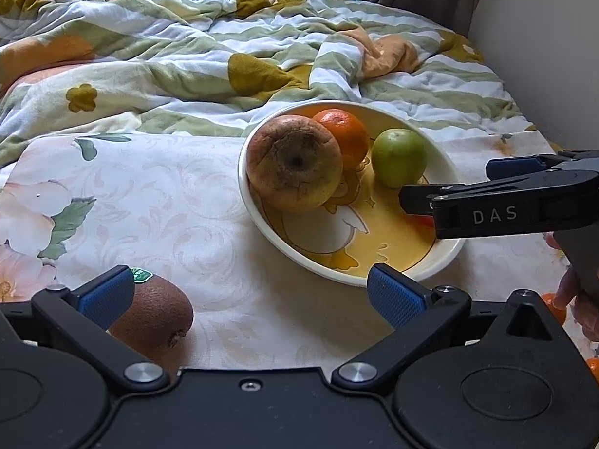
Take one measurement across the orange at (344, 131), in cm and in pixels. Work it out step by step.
Real size ~ 5.2 cm
Opposite edges: (330, 109), (362, 160)
Apparent size = sqrt((362 - 330)**2 + (160 - 109)**2) = 60 px
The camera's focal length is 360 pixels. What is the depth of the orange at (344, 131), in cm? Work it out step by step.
Depth = focal length * real size / apparent size = 360 * 5.2 / 60 = 31.2 cm
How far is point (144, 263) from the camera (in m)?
0.256
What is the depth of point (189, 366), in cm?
20.9
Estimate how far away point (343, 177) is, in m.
0.316
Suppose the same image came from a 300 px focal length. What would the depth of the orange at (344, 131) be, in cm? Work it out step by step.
Depth = focal length * real size / apparent size = 300 * 5.2 / 60 = 26.0 cm
